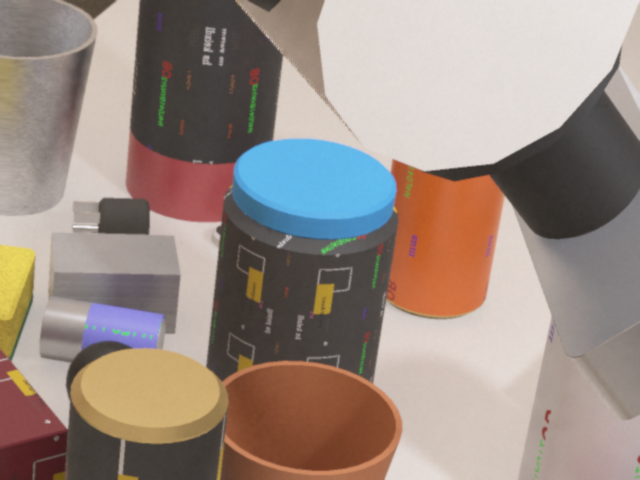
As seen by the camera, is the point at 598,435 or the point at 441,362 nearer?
the point at 598,435

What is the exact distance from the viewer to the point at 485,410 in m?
1.07

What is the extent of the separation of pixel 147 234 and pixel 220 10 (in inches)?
5.40

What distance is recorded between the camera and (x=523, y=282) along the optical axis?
1188mm

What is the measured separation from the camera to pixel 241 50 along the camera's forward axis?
1.15 meters

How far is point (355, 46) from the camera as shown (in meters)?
0.57

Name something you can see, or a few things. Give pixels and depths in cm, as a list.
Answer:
- charger (112, 216): 115.5 cm
- block (117, 271): 107.2 cm

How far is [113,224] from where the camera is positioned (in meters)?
1.16

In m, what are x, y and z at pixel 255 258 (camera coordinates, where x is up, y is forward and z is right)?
(-0.009, 0.981, -0.032)

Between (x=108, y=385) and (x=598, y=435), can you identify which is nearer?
(x=108, y=385)

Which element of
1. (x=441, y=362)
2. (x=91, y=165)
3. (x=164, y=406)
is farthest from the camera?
(x=91, y=165)

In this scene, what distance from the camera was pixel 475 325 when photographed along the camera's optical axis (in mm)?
1140

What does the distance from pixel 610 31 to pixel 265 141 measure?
607 mm

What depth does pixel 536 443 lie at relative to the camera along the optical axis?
3.139 ft

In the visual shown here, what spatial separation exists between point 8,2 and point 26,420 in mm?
387

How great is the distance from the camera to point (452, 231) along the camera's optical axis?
1.11m

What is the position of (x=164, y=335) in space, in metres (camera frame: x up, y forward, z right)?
(-0.051, 1.067, -0.083)

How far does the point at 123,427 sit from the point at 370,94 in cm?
27.1
